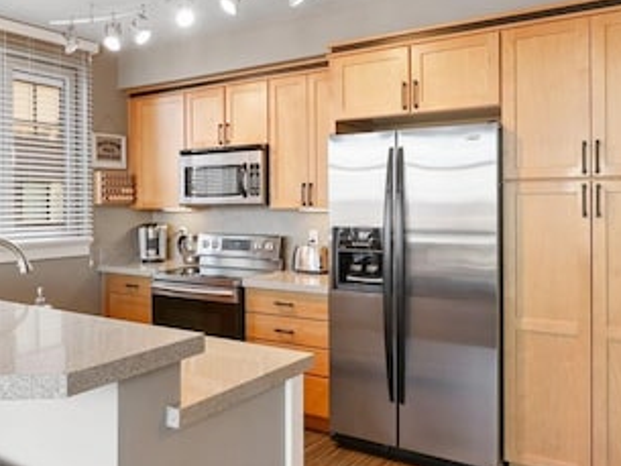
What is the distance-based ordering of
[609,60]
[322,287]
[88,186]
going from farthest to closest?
[88,186], [322,287], [609,60]

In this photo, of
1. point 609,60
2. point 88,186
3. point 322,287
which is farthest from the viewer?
point 88,186

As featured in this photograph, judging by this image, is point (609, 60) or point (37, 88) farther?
point (37, 88)

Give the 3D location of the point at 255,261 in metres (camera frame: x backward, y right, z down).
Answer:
(-4.69, -0.43, 0.21)

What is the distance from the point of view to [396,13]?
387cm

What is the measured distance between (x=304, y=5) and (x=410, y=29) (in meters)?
0.75

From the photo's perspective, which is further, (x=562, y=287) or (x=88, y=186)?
(x=88, y=186)

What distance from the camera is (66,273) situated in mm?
4442

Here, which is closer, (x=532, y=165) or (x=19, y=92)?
(x=532, y=165)

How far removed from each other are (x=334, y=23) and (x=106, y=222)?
7.66ft

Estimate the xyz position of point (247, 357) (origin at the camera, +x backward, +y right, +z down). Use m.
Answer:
(-1.90, -0.20, 0.37)

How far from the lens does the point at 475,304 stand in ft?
11.0

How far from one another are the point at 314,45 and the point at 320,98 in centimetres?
35

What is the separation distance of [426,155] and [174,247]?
250 centimetres

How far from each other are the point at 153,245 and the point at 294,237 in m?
1.23

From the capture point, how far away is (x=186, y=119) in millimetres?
4702

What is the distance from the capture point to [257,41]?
439 cm

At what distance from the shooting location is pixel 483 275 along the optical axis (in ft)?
10.9

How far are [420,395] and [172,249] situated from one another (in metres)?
2.46

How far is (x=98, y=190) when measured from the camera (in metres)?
4.69

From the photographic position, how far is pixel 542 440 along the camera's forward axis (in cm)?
338

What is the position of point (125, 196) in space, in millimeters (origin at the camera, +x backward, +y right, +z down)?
(-4877, -1512, -298)

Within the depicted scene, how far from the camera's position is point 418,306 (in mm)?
3477
